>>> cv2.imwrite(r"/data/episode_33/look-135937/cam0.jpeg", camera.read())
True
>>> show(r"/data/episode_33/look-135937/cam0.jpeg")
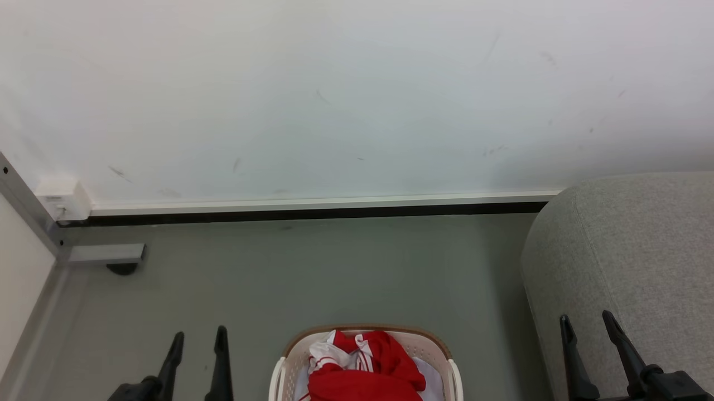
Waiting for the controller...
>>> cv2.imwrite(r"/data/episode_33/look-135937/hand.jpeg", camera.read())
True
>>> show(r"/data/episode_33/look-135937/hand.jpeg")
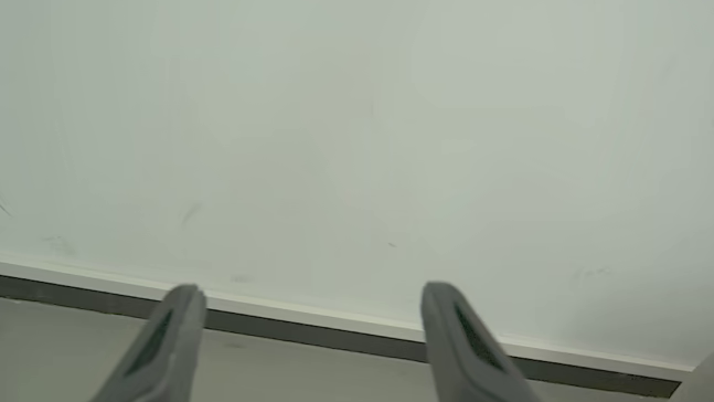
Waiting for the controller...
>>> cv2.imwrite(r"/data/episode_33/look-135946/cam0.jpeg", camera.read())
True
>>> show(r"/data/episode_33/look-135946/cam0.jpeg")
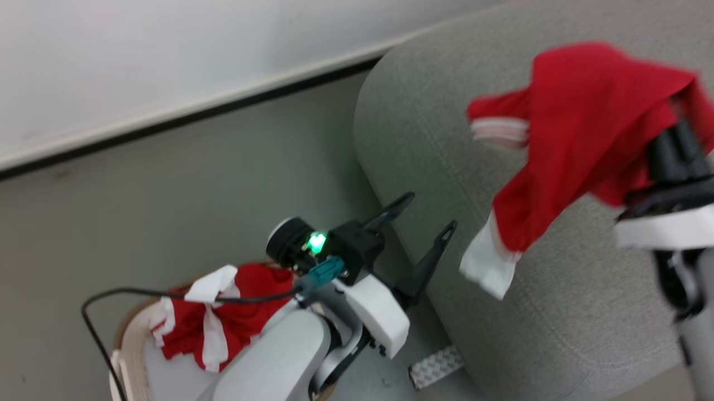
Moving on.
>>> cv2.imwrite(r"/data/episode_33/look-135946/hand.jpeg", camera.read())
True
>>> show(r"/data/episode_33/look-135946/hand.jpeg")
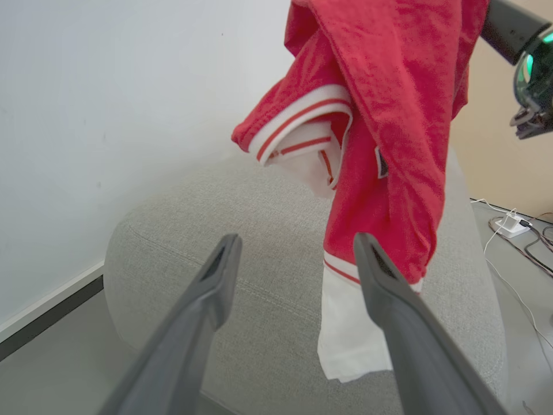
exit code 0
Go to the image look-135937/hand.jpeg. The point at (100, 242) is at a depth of 72.2 centimetres.
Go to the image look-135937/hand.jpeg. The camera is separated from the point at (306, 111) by 66.5 centimetres.
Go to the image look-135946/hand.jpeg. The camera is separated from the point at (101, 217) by 62.6 centimetres.
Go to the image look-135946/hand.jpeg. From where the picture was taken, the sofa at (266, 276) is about 33.1 centimetres away.
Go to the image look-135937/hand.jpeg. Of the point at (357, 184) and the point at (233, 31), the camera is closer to the point at (233, 31).
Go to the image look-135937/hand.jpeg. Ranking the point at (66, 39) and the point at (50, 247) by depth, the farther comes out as the point at (50, 247).
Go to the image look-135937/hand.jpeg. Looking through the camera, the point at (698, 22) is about 65.3 centimetres away.
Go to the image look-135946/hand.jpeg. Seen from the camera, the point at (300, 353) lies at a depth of 29.6 centimetres.
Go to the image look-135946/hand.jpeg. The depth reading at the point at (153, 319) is 37.6 centimetres.
